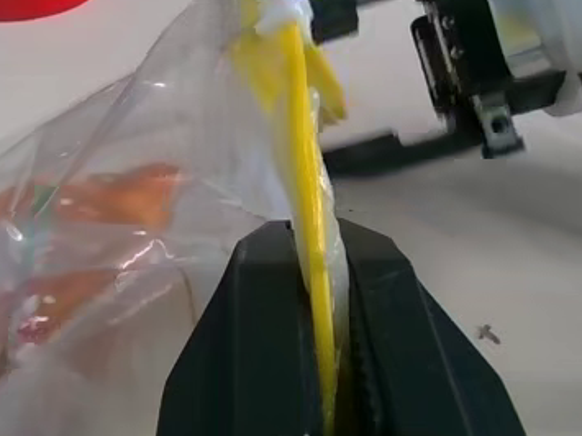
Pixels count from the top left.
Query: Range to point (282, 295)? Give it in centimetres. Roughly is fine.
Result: ~7 centimetres
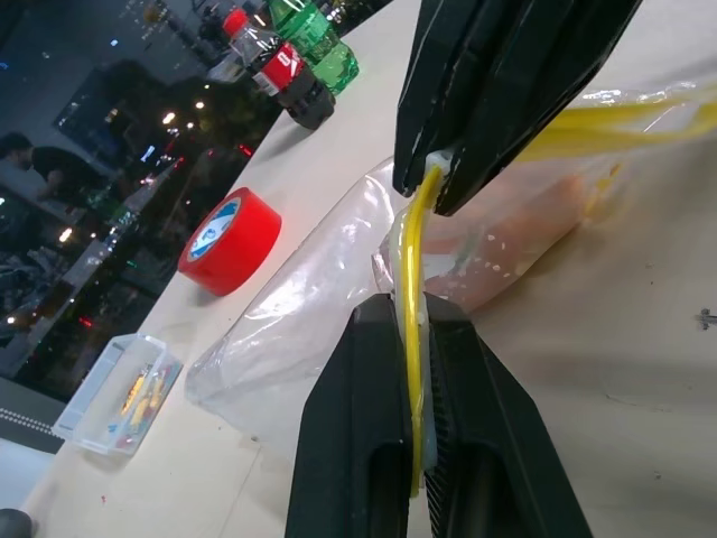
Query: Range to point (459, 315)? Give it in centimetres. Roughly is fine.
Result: ~8 centimetres
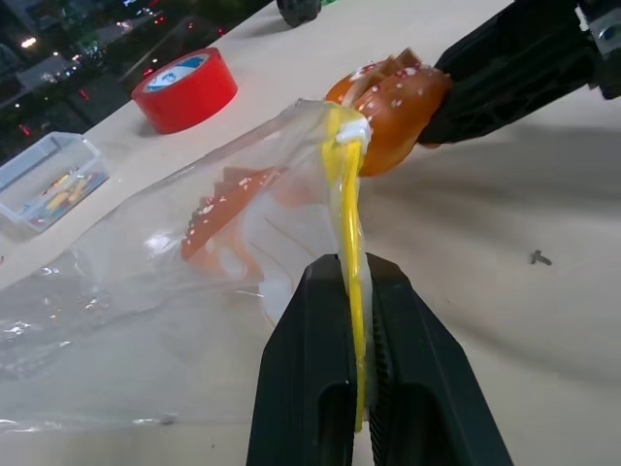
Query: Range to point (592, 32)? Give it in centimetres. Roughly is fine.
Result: ~13 centimetres
